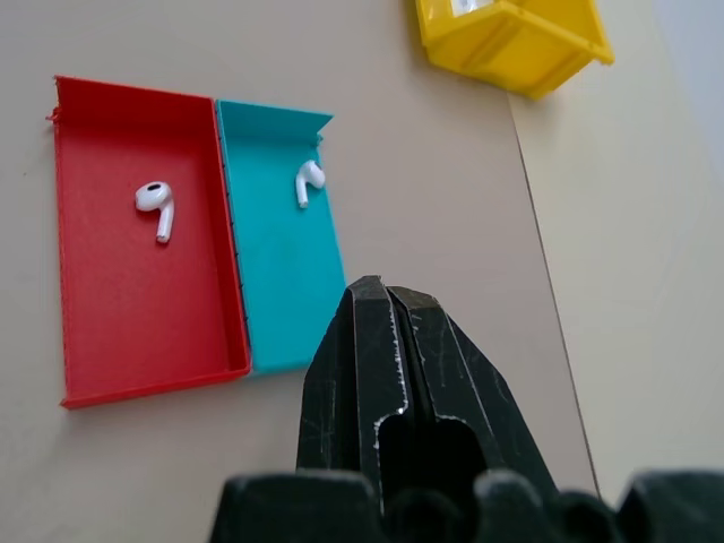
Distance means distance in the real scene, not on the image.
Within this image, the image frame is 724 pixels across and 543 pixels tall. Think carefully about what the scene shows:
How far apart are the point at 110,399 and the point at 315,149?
0.603 ft

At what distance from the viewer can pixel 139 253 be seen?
22.1cm

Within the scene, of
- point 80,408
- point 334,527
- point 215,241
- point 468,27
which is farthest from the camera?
point 468,27

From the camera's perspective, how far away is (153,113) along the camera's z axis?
0.226 meters

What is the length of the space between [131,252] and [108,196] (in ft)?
0.104

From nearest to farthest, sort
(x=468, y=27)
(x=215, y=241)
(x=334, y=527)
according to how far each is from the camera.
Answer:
(x=334, y=527), (x=215, y=241), (x=468, y=27)

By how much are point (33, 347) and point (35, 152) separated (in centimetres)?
9.6

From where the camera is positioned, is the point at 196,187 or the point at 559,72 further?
the point at 559,72

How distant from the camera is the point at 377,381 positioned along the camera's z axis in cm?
6.2

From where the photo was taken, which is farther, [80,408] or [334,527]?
[80,408]

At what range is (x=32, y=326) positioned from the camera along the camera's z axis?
0.190m

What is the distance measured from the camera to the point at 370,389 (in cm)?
6.1

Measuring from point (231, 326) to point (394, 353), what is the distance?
171 millimetres

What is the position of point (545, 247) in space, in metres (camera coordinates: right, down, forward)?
(0.161, -0.020, 0.377)

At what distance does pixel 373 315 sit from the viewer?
0.073 metres

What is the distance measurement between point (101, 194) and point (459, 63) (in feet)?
0.954

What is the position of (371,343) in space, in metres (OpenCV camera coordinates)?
(0.002, 0.011, 0.068)

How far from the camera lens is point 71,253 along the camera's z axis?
20.7 centimetres

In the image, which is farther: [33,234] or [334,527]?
[33,234]

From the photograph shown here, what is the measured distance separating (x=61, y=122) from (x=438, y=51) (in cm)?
26.8

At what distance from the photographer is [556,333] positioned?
13.66 inches

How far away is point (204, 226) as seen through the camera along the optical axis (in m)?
0.240

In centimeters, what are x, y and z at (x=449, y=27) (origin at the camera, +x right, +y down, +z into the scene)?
(7.1, -18.2, 33.3)
